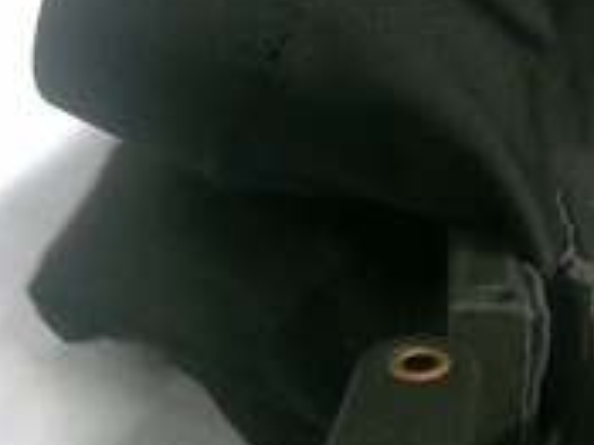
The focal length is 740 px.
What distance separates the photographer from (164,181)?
0.145 meters

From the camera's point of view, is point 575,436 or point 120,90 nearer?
point 575,436

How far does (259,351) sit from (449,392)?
0.056 meters

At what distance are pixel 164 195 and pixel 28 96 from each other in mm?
61

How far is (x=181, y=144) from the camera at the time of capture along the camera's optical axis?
0.114m

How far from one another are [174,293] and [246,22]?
0.173 ft

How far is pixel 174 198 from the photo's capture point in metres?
0.142

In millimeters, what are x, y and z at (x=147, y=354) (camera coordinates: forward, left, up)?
(160, 29, -27)

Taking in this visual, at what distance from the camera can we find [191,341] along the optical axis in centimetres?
12.6

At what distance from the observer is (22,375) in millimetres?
156

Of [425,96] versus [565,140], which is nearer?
[425,96]

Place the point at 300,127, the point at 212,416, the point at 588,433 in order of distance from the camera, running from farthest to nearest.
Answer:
the point at 212,416, the point at 300,127, the point at 588,433

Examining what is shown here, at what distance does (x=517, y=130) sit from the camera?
3.93 inches

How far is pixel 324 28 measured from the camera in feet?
0.306

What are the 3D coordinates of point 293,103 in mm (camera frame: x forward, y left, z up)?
(97, 0, 15)

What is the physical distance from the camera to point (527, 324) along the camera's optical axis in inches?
3.14

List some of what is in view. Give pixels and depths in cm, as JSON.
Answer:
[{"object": "cloth", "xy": [388, 73], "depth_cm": 9.3}]
